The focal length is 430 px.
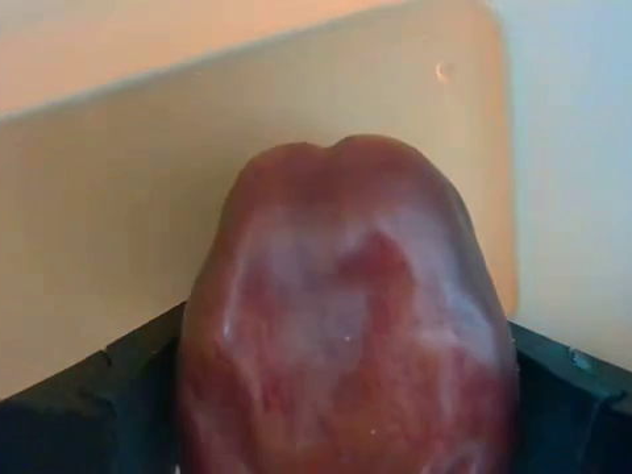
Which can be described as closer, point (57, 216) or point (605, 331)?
point (57, 216)

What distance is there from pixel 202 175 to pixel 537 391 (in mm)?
88

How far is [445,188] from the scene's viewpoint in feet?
0.259

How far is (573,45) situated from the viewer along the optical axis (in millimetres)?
132

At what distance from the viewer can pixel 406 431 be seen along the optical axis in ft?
0.206

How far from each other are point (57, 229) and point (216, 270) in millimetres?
63

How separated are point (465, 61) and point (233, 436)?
0.114m

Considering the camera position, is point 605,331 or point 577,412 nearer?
point 577,412

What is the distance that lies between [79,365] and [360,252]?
0.049 meters

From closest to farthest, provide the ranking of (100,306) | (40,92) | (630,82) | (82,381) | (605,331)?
(82,381) → (40,92) → (100,306) → (630,82) → (605,331)

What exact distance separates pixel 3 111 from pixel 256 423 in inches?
3.75

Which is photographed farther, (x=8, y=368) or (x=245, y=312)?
(x=8, y=368)

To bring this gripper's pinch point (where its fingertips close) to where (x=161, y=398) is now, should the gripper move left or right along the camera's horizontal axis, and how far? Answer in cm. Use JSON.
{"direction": "left", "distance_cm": 2.8}

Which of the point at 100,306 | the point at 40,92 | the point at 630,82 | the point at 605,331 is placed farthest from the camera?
the point at 605,331

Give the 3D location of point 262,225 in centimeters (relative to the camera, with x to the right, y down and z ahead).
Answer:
(-0.9, -0.2, 7.0)

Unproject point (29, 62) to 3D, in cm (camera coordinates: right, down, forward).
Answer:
(-6.9, -4.2, 9.4)

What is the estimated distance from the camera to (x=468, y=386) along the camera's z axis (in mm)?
66

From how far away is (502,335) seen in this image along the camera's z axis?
7.3cm

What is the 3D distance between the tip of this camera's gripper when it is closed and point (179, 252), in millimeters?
42

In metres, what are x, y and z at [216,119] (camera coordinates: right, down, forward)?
(-0.026, -0.031, 0.107)

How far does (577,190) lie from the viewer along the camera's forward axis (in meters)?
0.154

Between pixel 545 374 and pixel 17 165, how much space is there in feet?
0.402

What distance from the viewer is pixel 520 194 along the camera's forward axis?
14.8cm

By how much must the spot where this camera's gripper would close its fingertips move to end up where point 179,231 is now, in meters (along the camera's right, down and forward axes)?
(-0.039, -0.020, 0.005)

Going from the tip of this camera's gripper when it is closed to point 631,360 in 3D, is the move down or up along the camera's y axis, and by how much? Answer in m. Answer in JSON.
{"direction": "down", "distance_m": 0.037}

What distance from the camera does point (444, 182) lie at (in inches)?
3.15

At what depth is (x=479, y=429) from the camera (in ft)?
0.218
